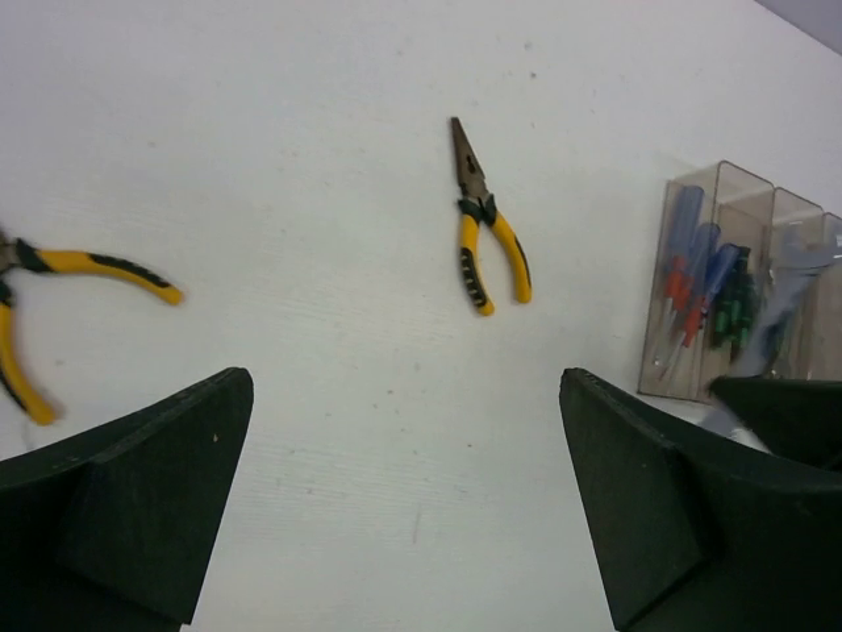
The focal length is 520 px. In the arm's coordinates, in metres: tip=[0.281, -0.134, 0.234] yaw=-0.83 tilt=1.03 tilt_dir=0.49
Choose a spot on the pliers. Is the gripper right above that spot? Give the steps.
Pliers: at (16, 253)
Going straight down, the gripper lands at: (292, 376)
Error right in the picture ≈ -0.164 m
Error up in the picture ≈ 0.073 m
Picture right, in the arm's axes = (cos(yaw), sin(yaw)) = (cos(-0.83), sin(-0.83)) = (0.675, -0.738)
Picture up, in the arm's axes = (-sin(yaw), cos(yaw)) = (0.738, 0.675)
Move = error right × picture right + error up × picture up = -0.164 × (0.675, -0.738) + 0.073 × (0.738, 0.675) = (-0.057, 0.170) m
Goal = tip + move = (0.281, -0.134) + (-0.057, 0.170) = (0.224, 0.036) m
Length of the move = √((-0.057)² + 0.170²) = 0.179 m
Lined up (within 0.02 m)? 0.179 ≥ 0.02, so no
